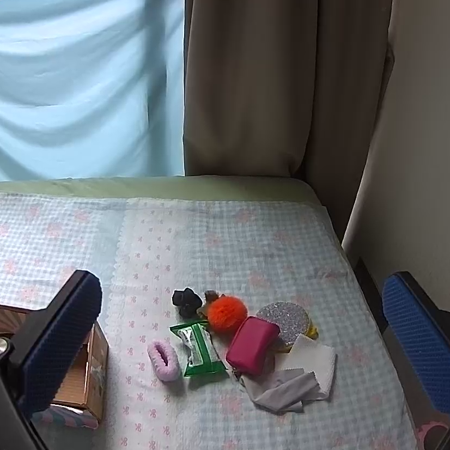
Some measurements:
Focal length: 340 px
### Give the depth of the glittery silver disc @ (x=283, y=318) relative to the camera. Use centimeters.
58.4 centimeters.

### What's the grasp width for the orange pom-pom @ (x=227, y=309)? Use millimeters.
64 millimeters.

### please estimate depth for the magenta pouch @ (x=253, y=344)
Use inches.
19.6 inches.

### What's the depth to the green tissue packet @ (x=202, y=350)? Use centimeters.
49.9 centimeters.

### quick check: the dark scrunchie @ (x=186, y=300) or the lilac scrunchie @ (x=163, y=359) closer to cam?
The lilac scrunchie.

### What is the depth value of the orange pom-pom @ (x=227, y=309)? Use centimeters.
55.3 centimeters.

